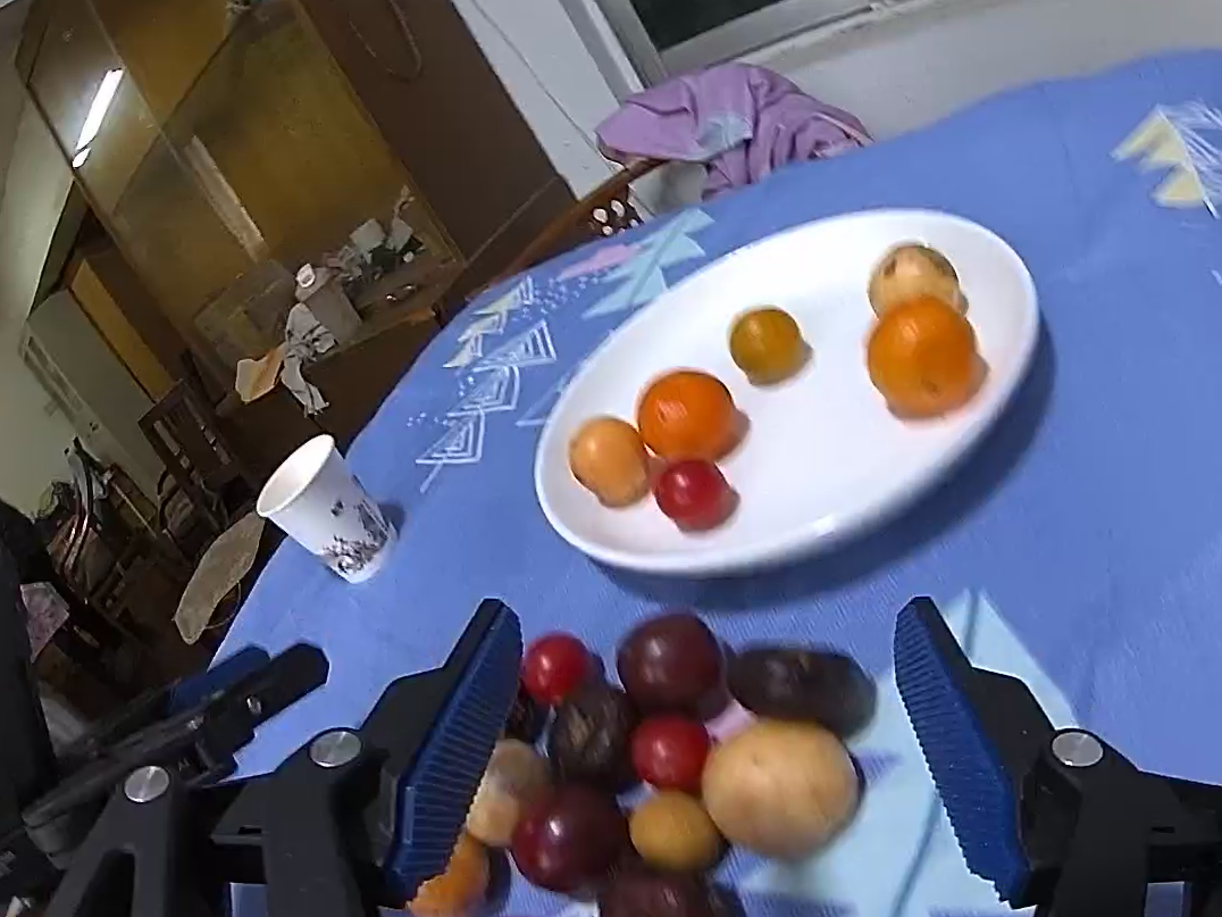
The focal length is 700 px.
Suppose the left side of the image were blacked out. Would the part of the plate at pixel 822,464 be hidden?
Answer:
no
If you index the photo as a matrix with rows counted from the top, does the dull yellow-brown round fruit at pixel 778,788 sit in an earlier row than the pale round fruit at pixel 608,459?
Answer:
no
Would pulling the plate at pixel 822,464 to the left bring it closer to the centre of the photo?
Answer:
yes
